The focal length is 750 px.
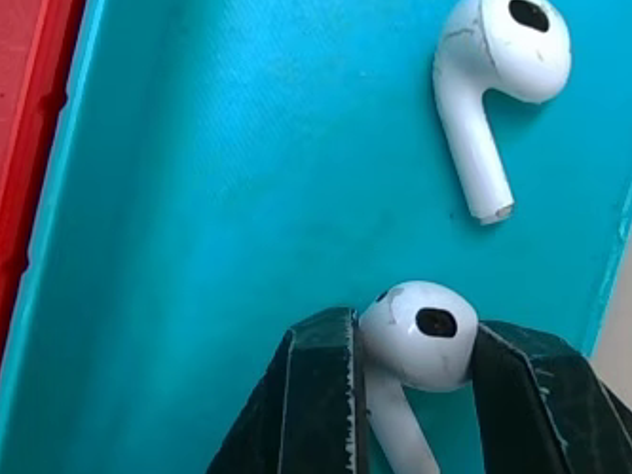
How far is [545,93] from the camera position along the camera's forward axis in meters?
0.110

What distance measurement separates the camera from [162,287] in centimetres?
11.0

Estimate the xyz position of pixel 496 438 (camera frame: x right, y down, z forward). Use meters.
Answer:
(0.020, 0.023, 0.082)

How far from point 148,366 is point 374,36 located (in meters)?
0.060

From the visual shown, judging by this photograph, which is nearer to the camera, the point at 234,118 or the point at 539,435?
the point at 539,435

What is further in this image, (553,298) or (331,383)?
(553,298)

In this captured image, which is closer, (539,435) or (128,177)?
(539,435)

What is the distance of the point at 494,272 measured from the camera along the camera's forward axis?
115mm

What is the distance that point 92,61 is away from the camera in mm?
88

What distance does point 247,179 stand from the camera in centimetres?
11.3

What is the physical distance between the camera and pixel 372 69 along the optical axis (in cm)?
11.6

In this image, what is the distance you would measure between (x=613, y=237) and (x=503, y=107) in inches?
1.07

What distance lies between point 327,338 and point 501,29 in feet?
0.171

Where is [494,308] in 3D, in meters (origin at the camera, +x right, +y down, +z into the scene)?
(0.028, 0.011, 0.115)

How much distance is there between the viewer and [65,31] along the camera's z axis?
3.45 inches

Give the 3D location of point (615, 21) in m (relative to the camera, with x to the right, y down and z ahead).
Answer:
(0.047, -0.034, 0.118)

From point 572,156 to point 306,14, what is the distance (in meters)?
0.046

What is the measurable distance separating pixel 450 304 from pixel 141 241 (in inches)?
1.74

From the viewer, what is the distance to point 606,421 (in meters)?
0.070

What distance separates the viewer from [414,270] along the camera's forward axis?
11.5 centimetres

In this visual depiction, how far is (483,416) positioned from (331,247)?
0.120ft
